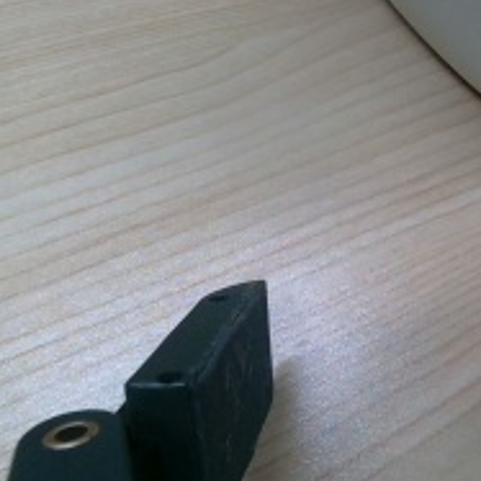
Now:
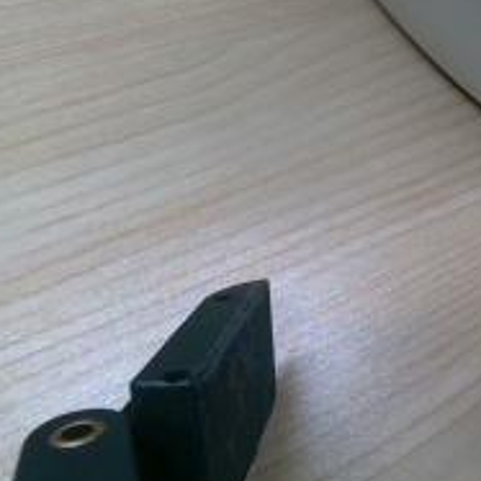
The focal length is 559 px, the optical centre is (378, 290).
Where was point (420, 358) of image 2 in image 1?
[428, 352]
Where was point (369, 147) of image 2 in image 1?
[377, 143]
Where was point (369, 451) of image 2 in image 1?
[377, 444]
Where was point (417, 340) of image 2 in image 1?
[426, 335]
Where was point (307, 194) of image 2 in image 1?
[316, 189]
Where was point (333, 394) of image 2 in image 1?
[340, 388]
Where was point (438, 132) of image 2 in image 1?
[446, 128]
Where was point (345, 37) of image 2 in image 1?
[354, 33]
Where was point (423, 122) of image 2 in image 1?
[431, 118]
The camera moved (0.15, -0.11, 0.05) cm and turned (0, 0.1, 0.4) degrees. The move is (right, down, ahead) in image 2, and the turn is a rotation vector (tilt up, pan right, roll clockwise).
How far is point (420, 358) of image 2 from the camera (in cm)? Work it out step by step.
Match in image 1: (428, 352)
Lens distortion: small
Corrected for the turn = (428, 352) rotated by (0, -0.1, -0.4) degrees = (427, 352)
Disparity in x = 427 - 420 = 7 px, too small to triangulate
Depth ~ 11.0 cm
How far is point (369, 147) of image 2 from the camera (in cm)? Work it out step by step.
Match in image 1: (377, 143)
Lens distortion: small
Corrected for the turn = (377, 143) rotated by (0, -0.1, -0.4) degrees = (375, 143)
Disparity in x = 375 - 369 = 6 px, too small to triangulate
Depth ~ 13.8 cm
